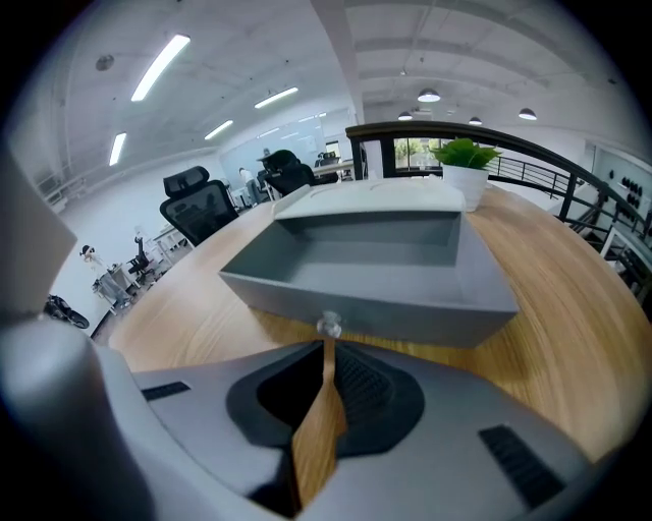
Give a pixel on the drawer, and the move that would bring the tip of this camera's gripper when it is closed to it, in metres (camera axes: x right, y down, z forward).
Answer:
(378, 267), offset (0.068, -0.050, 0.074)

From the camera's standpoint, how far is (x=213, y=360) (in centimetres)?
12.1

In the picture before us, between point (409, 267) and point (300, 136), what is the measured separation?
528.9cm

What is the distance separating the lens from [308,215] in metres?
0.19

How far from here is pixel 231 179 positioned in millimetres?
4506

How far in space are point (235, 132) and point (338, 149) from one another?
3448 millimetres

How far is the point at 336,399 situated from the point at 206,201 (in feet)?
4.29

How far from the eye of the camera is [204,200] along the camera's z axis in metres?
0.88

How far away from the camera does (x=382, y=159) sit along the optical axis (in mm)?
616

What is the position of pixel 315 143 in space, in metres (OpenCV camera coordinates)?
(-0.368, -3.562, 3.841)

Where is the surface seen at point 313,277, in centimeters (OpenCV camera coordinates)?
(-1.8, 1.6, 19.1)

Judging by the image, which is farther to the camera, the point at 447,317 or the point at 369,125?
the point at 369,125

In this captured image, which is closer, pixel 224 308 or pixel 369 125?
pixel 224 308

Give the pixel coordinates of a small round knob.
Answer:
(328,326)

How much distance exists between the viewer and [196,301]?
0.20m

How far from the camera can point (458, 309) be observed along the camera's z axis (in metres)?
0.08

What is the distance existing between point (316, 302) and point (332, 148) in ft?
16.92

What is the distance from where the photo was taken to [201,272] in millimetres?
276

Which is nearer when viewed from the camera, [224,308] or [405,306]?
[405,306]
